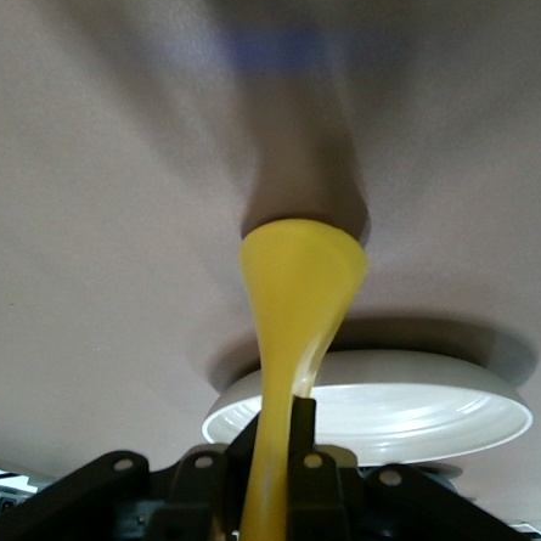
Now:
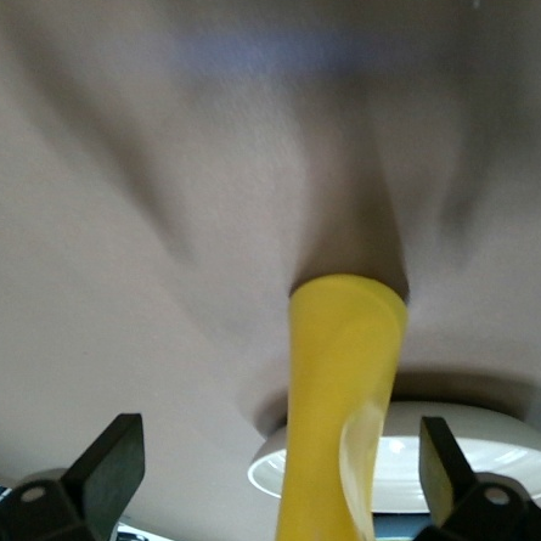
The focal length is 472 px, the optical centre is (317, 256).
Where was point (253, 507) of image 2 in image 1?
hidden
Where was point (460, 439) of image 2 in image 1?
[419, 385]
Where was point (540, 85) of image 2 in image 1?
out of view
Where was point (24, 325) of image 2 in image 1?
out of view
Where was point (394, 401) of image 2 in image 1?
[356, 350]
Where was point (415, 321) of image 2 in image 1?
[373, 261]
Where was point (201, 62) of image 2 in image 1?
out of view
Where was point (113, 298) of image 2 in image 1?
[33, 237]
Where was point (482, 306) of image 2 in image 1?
[442, 242]
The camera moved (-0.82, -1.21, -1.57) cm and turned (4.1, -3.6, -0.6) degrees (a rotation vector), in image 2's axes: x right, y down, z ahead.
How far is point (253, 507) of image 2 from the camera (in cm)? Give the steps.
In image 1: hidden, so can't triangulate
Depth by eye ~ 52.6 cm
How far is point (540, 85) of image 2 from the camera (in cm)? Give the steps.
In image 1: out of view, so can't triangulate
Depth by eye ~ 10.6 cm
